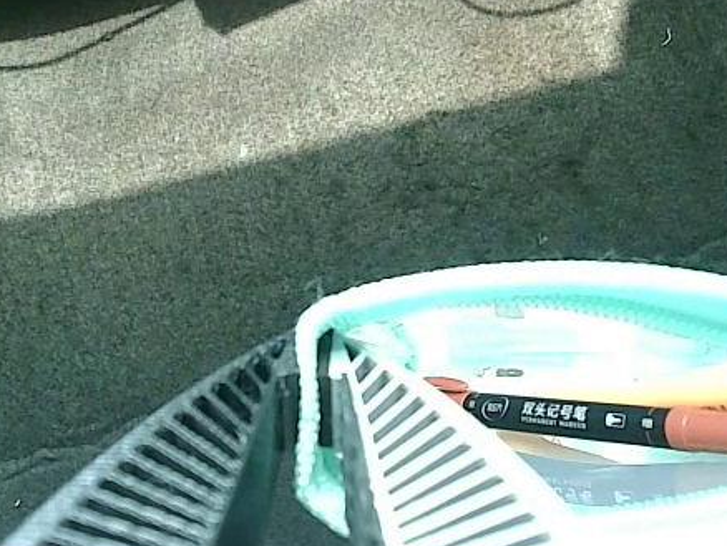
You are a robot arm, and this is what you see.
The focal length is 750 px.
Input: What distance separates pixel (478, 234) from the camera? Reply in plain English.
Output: The depth is 27.2 centimeters.
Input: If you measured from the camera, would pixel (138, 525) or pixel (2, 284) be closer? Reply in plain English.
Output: The nearer one is pixel (138, 525).
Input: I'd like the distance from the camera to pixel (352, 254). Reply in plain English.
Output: 27.3 centimeters from the camera.
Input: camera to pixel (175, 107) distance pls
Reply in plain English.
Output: It's about 26.9 centimeters away.
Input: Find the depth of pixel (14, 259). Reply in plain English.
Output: 27.2 centimeters from the camera.
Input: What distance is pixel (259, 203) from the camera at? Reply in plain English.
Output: The depth is 27.0 centimeters.
